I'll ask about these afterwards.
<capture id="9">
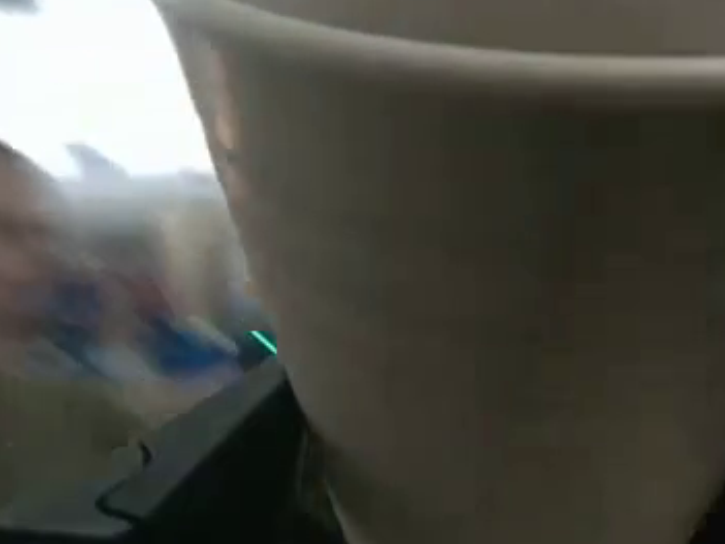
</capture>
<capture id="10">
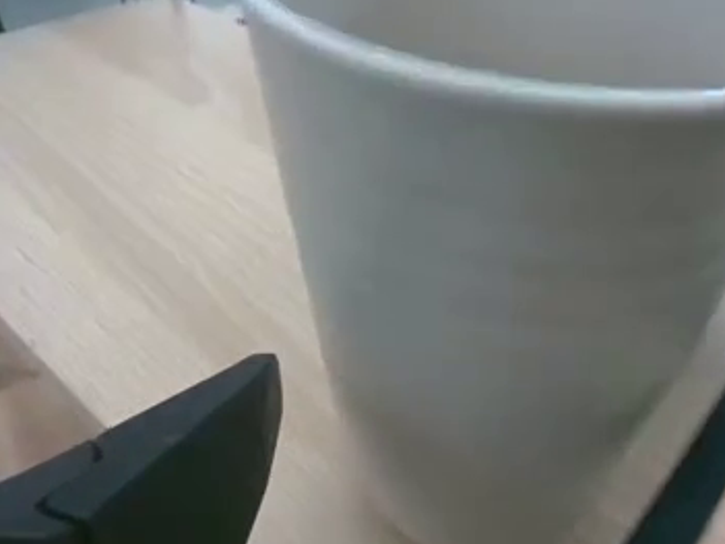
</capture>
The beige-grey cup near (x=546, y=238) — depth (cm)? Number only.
7.4
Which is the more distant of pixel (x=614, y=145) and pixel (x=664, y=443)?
pixel (x=664, y=443)
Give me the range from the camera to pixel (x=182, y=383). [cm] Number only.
19.5
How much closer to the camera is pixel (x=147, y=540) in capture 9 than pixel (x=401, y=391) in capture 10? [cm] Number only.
4.2
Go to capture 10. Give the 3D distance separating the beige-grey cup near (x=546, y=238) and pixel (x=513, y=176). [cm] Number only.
0.9
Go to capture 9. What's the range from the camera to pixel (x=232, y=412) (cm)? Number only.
8.6
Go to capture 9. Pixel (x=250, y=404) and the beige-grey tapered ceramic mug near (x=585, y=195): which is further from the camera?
pixel (x=250, y=404)
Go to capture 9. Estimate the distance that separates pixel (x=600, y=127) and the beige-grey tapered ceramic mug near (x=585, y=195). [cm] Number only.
0.5
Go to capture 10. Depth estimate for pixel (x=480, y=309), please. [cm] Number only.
8.5
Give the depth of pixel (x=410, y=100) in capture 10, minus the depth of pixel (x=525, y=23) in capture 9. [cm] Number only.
-4.4
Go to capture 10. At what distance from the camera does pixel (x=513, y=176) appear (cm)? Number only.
6.8
